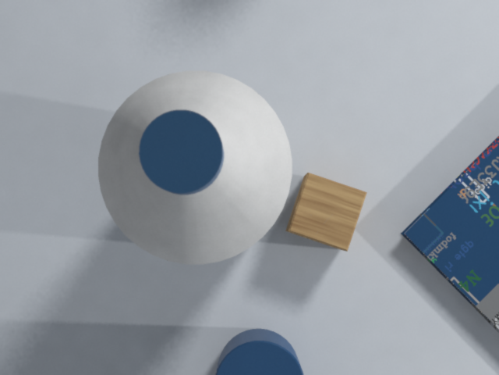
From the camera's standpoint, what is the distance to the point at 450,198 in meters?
0.589

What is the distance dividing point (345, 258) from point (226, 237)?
0.263 metres

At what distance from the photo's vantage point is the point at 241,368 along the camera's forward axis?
0.534 m

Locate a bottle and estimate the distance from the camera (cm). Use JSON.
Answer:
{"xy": [195, 167], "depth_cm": 29.3}

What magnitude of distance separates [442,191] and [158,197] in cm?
33.2

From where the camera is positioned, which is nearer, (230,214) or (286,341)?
(230,214)

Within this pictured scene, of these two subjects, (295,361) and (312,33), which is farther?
(312,33)

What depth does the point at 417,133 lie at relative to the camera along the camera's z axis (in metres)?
0.606

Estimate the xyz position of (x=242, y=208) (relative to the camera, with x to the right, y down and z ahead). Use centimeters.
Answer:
(-0.3, 0.9, 34.2)

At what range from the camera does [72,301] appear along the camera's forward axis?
600 millimetres

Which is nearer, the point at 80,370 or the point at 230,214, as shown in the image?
the point at 230,214

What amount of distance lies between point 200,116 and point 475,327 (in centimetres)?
37.8

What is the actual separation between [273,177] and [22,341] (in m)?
0.322

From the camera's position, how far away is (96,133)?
0.606m

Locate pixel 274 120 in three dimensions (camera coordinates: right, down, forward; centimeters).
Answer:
(1.1, -3.0, 36.8)

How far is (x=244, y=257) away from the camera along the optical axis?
23.69 inches

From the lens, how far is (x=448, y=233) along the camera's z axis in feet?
1.929

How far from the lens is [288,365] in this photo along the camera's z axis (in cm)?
53.4
